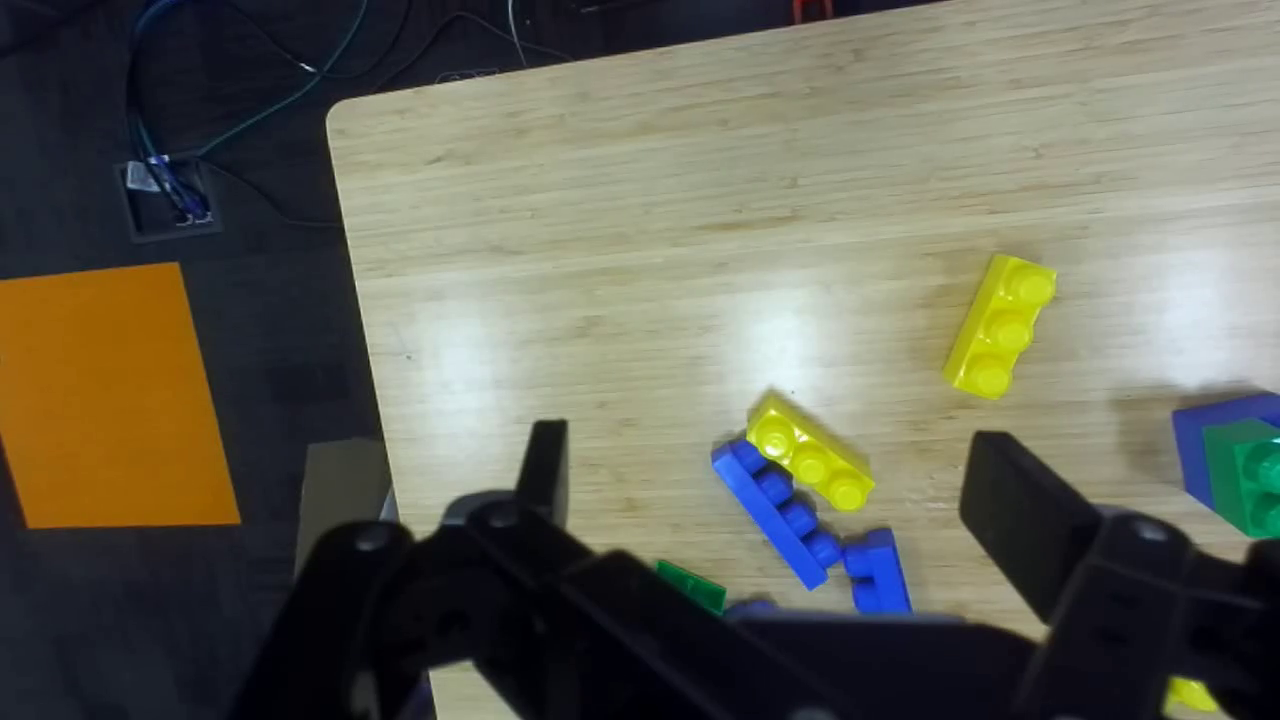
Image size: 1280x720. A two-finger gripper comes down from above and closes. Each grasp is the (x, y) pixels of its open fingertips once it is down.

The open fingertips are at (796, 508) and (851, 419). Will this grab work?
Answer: Yes

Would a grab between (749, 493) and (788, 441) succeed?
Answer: No

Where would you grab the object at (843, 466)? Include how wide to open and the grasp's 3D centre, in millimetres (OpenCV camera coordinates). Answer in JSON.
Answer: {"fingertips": [[791, 479], [833, 429]], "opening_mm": 50, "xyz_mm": [127, 67, 542]}

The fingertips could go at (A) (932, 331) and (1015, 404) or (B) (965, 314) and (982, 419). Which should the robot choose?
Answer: A

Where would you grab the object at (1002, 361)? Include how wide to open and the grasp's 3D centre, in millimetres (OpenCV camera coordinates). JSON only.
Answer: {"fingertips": [[948, 330], [1045, 323]], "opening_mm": 61, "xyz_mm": [243, -26, 502]}

